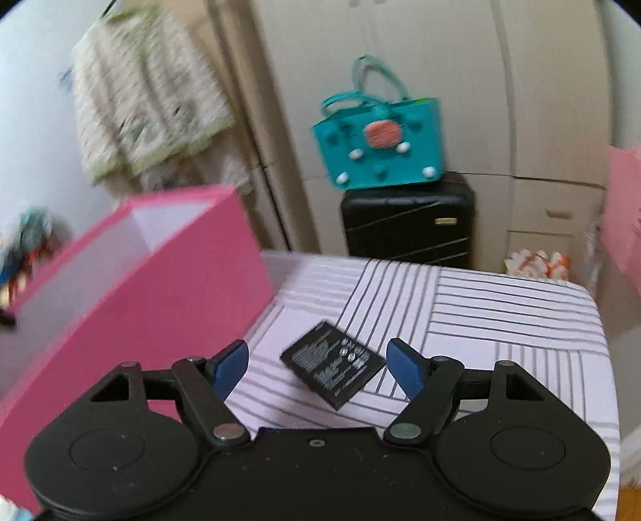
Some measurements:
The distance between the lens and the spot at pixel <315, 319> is 254 millimetres.
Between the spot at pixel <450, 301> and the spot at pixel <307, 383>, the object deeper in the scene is the spot at pixel <450, 301>.
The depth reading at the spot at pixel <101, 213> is 1274 millimetres.
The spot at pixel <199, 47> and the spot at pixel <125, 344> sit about 1199 millimetres from each other.
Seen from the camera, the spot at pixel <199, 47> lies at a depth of 828 millimetres.
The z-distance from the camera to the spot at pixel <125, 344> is 152 millimetres.
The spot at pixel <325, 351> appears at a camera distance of 215 millimetres.
